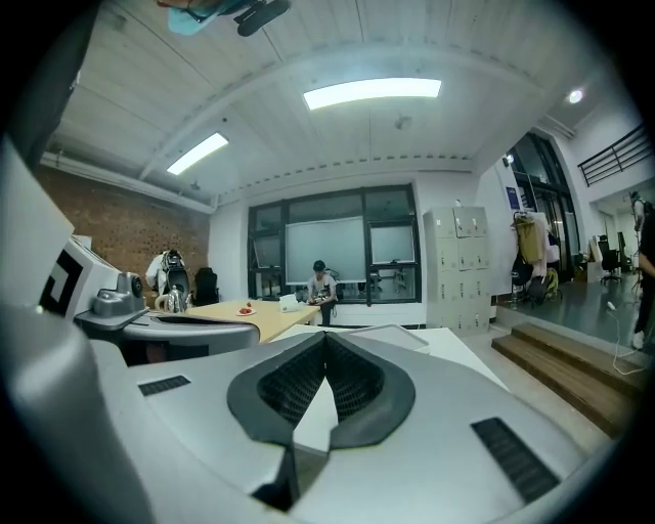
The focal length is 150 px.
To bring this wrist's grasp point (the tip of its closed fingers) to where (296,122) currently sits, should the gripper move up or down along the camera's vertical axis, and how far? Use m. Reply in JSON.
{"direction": "up", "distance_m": 1.694}

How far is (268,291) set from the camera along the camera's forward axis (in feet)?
10.461

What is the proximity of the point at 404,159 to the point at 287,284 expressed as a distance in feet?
10.189

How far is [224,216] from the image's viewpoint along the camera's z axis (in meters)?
3.096

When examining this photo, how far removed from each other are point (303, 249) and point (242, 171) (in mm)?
1832

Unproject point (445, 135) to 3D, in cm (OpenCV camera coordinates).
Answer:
(163.6, -171.2, 149.2)

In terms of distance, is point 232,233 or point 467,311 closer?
point 467,311

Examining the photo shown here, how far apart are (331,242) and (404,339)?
2389 millimetres

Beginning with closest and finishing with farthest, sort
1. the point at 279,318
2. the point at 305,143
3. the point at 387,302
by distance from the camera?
the point at 279,318, the point at 305,143, the point at 387,302

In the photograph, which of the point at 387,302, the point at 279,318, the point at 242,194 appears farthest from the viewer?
the point at 242,194

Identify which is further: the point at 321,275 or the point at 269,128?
the point at 321,275

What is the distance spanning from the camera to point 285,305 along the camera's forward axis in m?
1.058

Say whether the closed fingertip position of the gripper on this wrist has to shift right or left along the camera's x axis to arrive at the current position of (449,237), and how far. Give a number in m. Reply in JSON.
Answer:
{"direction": "right", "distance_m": 1.587}

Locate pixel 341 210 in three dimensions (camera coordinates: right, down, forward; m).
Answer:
(0.250, -0.911, 2.838)

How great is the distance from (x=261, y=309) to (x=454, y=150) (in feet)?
11.043

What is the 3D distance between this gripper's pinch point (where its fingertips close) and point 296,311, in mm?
1061

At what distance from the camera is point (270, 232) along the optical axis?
309.5 cm

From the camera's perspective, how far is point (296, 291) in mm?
2948

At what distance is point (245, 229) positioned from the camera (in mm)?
3121

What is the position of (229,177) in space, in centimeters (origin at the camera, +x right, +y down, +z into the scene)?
(-185.6, -153.1, 244.2)

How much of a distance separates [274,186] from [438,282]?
310.5cm

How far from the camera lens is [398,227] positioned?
2545mm

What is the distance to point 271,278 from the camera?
10.402 feet

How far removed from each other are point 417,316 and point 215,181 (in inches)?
173.05

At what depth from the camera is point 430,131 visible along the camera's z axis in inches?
58.63

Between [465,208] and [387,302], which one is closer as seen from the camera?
[465,208]

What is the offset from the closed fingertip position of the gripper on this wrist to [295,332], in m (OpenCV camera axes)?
(-0.157, 0.315, 0.615)
